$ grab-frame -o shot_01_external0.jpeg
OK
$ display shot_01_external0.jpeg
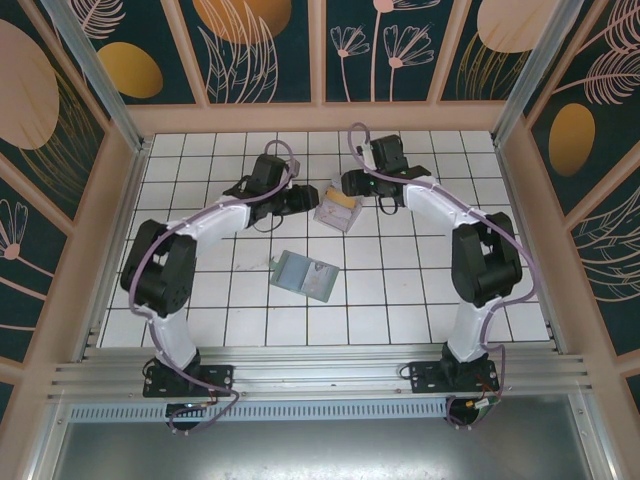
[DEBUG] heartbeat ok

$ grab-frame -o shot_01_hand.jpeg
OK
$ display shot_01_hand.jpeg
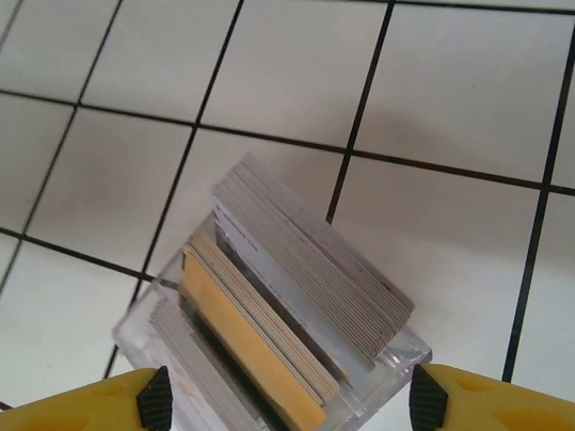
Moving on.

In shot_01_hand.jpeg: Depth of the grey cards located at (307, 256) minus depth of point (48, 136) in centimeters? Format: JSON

{"result_cm": -15.3}

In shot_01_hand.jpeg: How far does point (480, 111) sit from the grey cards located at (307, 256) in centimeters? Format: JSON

{"result_cm": 14.3}

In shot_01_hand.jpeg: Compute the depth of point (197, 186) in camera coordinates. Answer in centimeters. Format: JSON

{"result_cm": 25.7}

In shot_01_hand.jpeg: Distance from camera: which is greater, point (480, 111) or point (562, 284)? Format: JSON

{"result": "point (480, 111)"}

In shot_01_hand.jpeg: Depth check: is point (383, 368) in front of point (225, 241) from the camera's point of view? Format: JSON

{"result": true}

